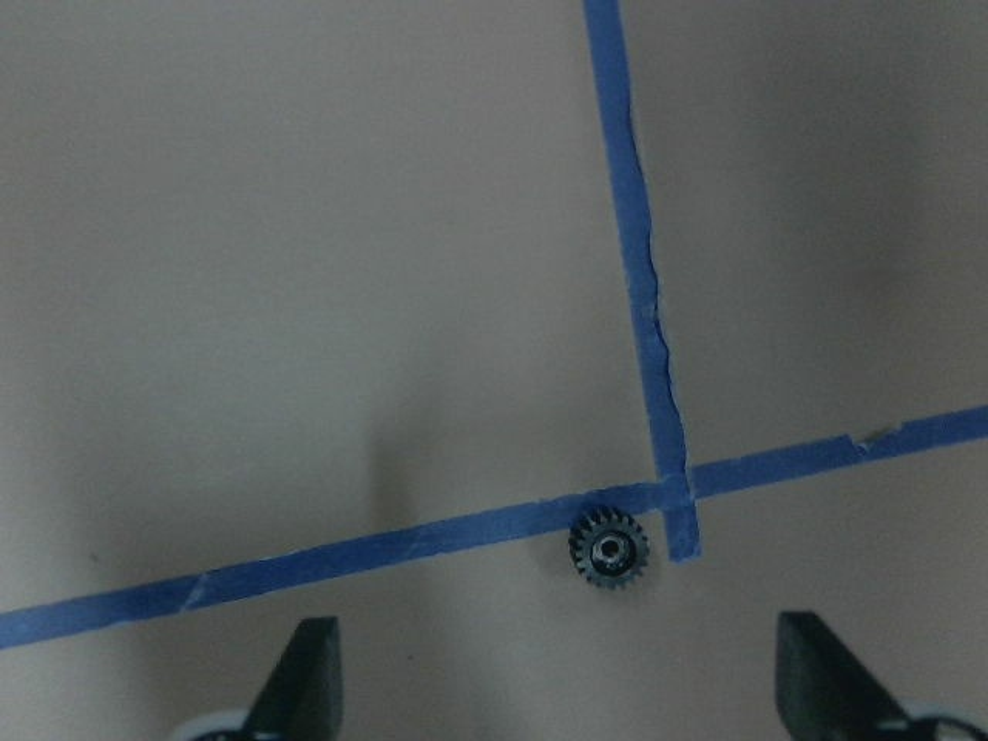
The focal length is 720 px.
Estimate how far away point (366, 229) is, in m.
0.197
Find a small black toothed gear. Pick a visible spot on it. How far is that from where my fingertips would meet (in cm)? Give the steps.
Where the fingertips would meet: pixel (553, 630), depth ~ 16.0 cm
Small black toothed gear: pixel (609, 544), depth ~ 20.4 cm
Forward = object depth - fingertip depth = 20.4 - 16.0 = 4.4 cm
Right of the fingertips ~ 1.9 cm
Down from the fingertips ~ -0.9 cm
Distance = sqrt(forward**2 + right**2 + down**2) = sqrt(4.4**2 + 1.9**2 + (-0.9)**2) = 4.9 cm
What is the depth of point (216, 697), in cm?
20.5
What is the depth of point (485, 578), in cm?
20.8
